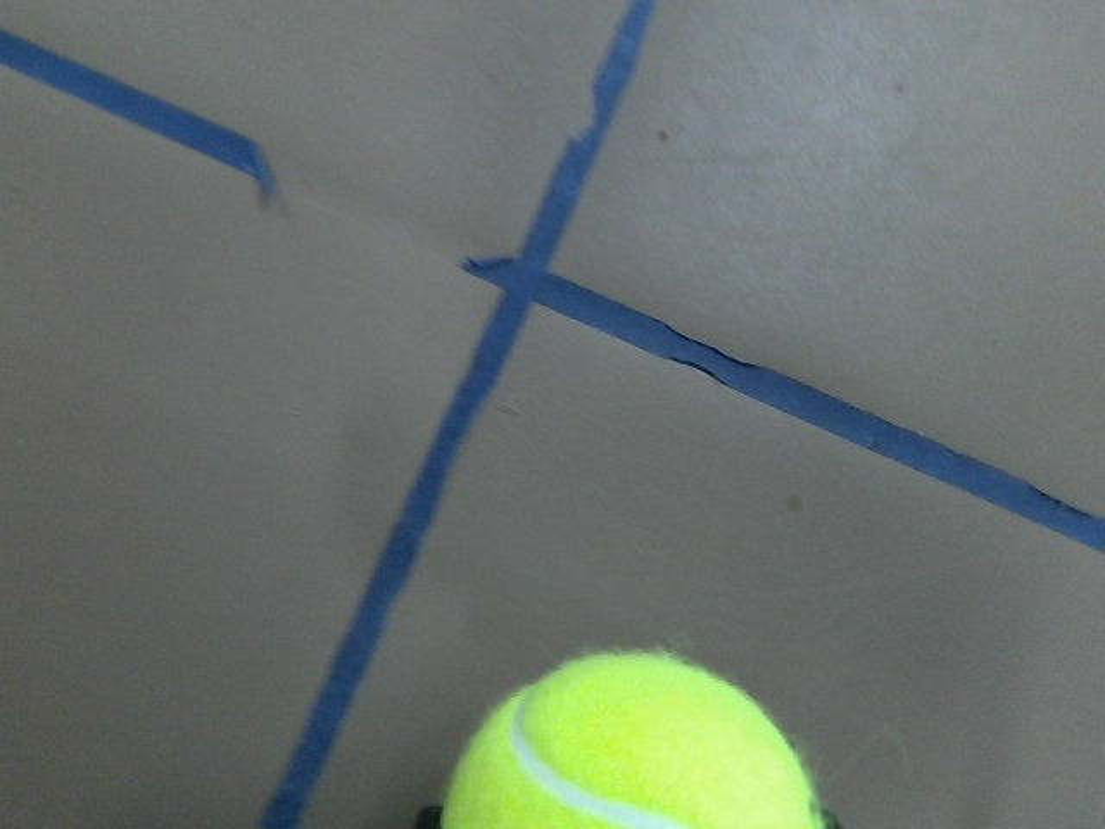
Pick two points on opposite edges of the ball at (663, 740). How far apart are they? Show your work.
Real span ≈ 6.5 cm
Opposite edges: (472, 740), (786, 740)
Span in the image = 786 − 472 = 314 px
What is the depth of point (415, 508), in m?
0.233
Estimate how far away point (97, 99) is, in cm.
24.1
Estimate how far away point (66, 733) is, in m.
0.228
